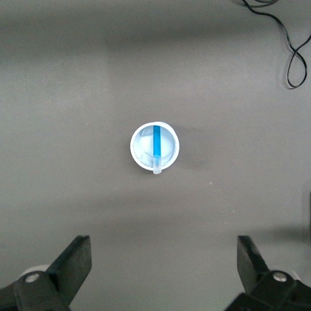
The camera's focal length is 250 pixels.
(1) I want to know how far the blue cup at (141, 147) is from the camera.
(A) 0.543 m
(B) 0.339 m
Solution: A
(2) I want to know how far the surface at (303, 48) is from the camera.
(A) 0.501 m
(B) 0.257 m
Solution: A
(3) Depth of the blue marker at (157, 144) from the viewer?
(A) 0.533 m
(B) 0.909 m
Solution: A
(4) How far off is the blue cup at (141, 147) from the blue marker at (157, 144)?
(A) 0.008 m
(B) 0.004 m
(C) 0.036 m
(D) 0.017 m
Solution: C
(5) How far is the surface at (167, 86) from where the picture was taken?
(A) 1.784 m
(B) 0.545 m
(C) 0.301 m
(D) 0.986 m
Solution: B
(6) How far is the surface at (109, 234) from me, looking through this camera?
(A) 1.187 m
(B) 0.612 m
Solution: B
